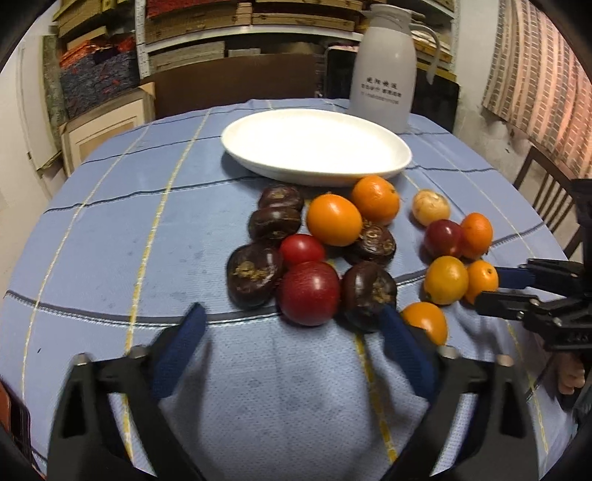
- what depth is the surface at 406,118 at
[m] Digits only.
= 0.394
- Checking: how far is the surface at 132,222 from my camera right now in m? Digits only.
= 0.202
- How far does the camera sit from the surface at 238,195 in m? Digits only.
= 0.230
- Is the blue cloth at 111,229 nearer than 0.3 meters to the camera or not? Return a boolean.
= True
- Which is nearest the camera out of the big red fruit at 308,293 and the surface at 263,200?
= big red fruit at 308,293
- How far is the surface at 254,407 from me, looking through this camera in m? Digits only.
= 0.102
